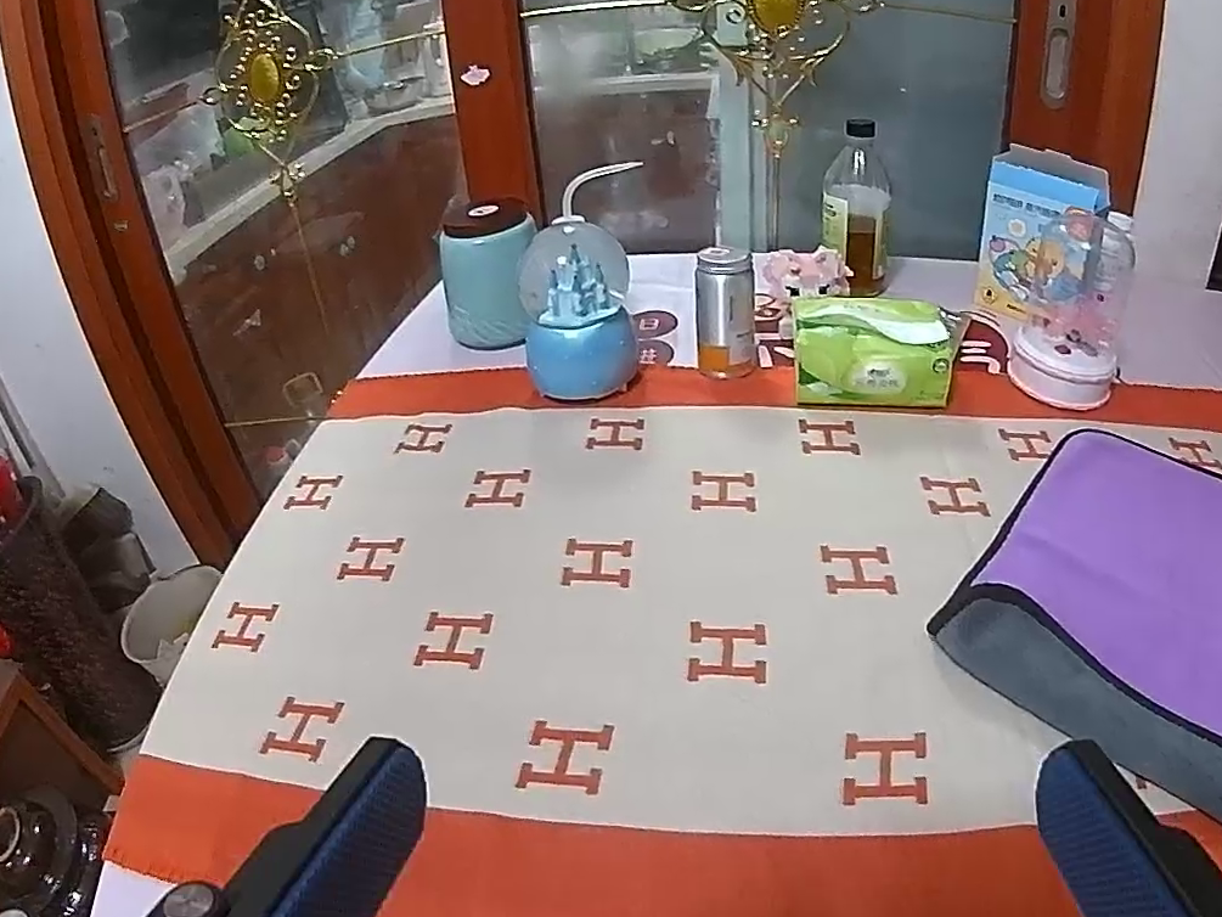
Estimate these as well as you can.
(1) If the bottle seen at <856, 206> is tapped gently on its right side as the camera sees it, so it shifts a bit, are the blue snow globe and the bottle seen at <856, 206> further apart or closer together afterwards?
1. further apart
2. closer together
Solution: 2.
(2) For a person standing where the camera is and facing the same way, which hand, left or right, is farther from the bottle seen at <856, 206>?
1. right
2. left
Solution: 2.
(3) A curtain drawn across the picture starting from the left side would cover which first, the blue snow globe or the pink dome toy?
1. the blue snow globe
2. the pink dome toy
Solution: 1.
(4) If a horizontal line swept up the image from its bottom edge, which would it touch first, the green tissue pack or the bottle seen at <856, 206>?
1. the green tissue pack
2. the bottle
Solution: 1.
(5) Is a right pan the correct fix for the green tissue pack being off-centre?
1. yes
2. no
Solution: 1.
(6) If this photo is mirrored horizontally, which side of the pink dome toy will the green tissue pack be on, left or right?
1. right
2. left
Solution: 1.
